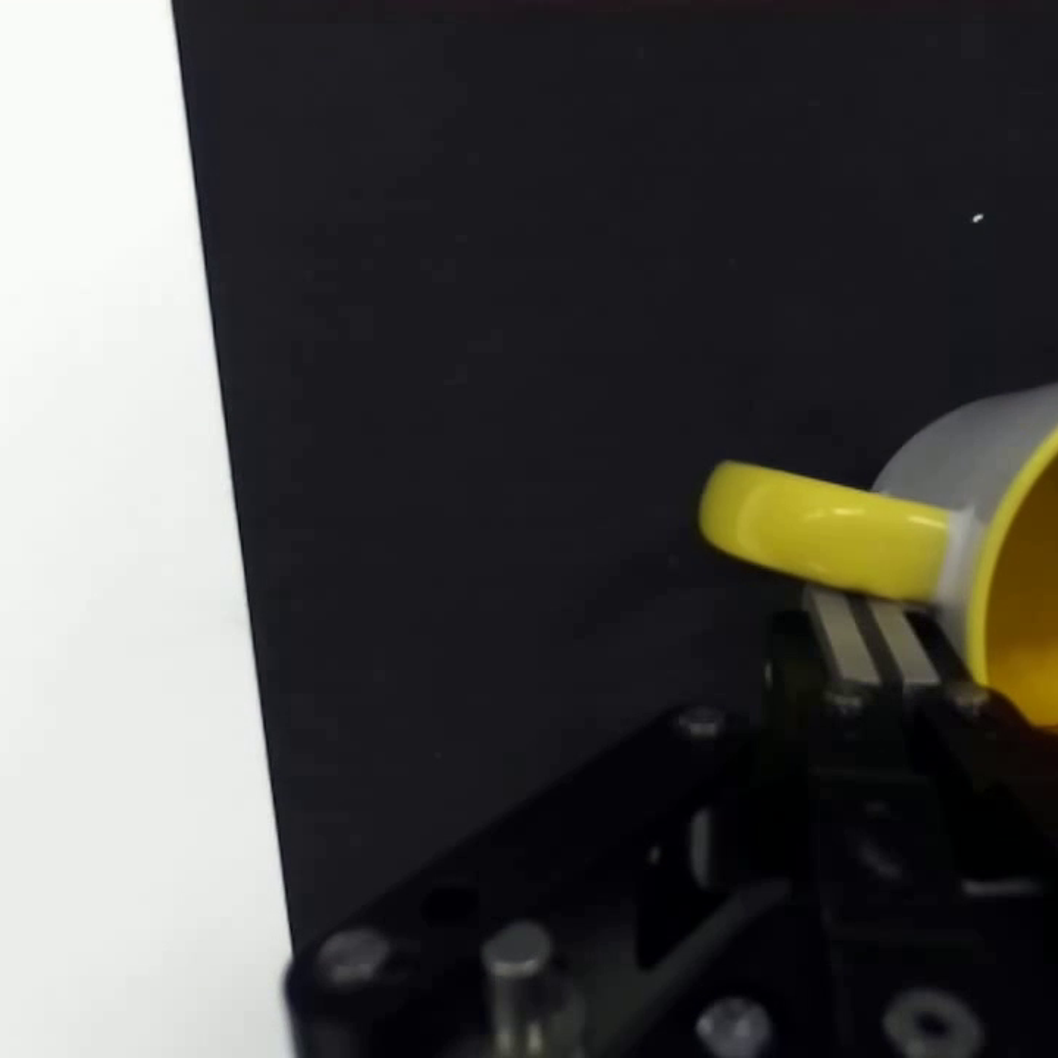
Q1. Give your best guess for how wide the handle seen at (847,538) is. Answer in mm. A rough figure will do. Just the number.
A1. 16

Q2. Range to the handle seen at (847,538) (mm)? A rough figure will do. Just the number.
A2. 158

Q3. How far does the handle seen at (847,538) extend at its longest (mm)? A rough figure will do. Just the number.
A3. 41

